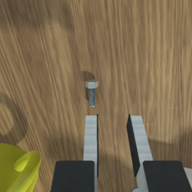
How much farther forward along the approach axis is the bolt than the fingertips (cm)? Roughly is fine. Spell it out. five centimetres
